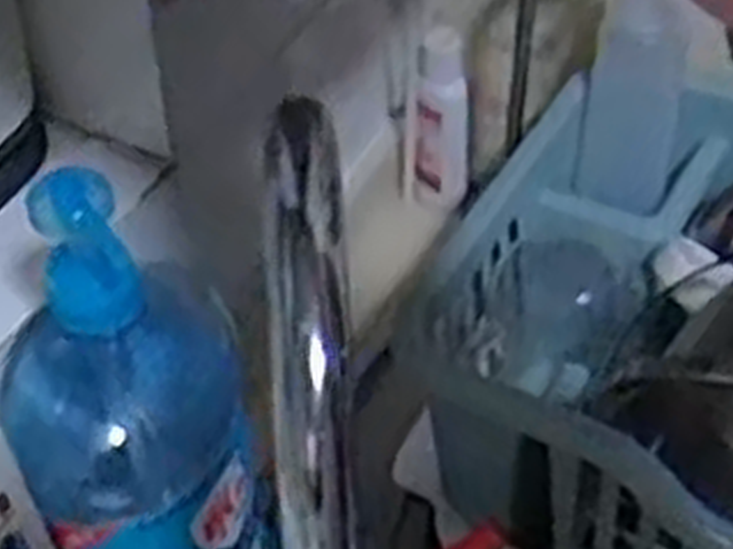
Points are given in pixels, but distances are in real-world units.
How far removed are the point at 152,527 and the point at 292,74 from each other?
16.06 inches

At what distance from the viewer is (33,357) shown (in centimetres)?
58.5

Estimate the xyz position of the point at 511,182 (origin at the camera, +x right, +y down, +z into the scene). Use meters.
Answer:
(0.081, -0.051, 0.812)

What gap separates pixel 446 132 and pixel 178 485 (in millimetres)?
361

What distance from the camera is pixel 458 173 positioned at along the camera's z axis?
0.904m

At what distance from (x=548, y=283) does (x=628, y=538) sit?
0.472ft

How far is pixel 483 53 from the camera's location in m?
0.850

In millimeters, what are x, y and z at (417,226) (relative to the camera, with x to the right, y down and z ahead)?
(33, -31, 937)

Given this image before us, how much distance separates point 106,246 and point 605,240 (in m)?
0.327

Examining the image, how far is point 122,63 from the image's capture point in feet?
2.192

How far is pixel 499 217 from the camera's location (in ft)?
2.663

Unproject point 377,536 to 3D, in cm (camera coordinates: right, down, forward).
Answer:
(0.6, 13.5, 73.9)

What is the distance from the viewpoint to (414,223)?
3.073 feet

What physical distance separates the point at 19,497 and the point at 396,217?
44.5cm

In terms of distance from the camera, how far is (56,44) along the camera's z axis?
0.666 metres

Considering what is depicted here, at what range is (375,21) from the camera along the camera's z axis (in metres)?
0.869

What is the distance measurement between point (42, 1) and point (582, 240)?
0.998 feet

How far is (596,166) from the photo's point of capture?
2.552 feet
